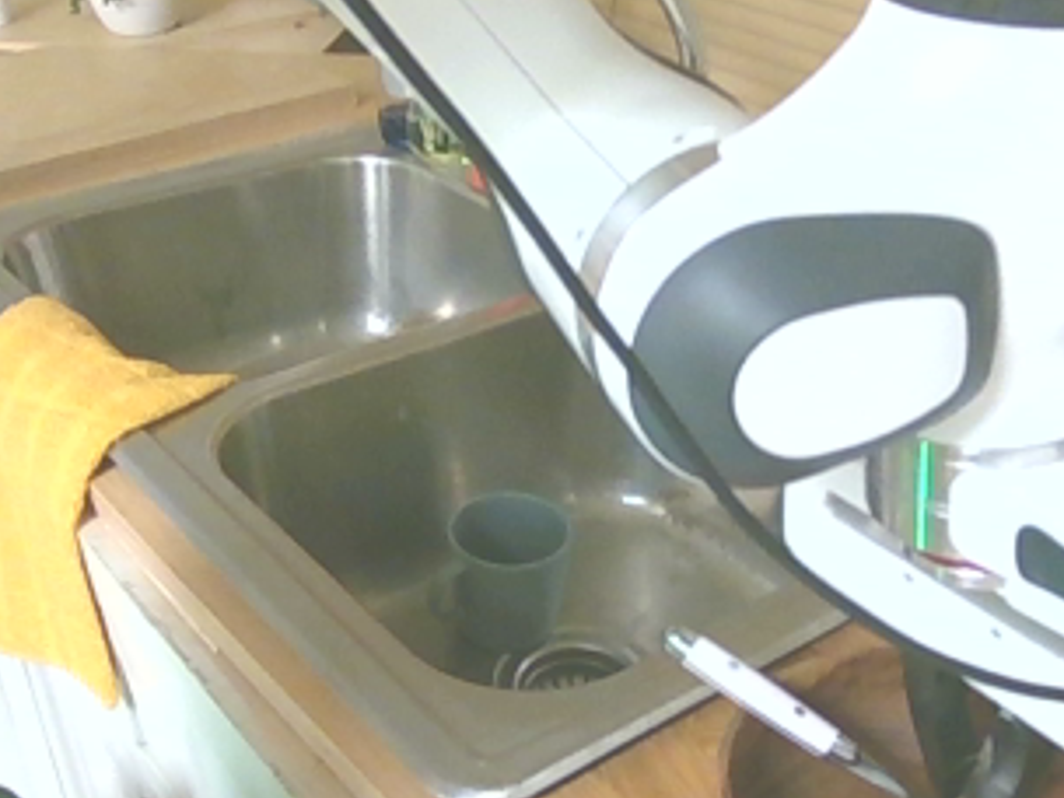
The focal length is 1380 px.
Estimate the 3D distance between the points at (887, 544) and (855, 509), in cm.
1.9
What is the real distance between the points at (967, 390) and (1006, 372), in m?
0.028
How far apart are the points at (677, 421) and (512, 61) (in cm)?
13.6
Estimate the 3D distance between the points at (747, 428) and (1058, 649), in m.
0.161
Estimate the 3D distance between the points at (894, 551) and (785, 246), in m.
0.196
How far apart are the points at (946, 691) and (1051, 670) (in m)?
0.083
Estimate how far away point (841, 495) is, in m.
0.544
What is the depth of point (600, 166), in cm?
42.5
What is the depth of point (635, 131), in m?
0.429
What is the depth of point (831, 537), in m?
0.559
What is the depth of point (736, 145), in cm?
38.9
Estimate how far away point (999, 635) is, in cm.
49.1
